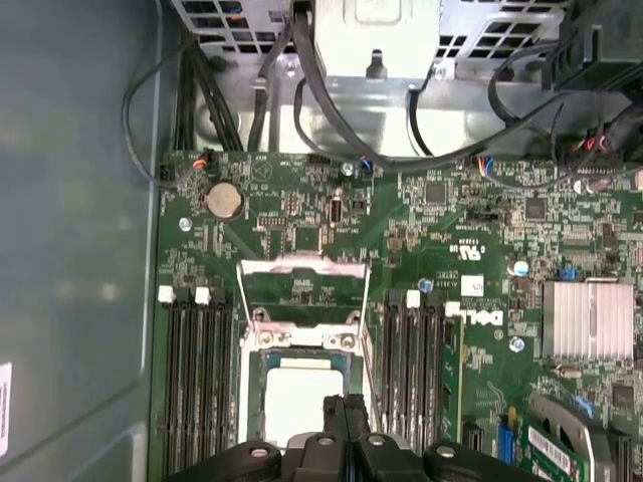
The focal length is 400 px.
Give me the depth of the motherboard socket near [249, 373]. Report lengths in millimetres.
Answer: 229 mm.
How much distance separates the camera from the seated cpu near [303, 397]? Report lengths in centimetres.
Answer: 22.1 cm.
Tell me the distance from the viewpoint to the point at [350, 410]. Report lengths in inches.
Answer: 5.3 in.
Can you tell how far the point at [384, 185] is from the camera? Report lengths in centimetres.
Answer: 23.3 cm.
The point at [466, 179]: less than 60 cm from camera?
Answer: Yes.
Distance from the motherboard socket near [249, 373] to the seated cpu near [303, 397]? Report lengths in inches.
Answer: 1.3 in.
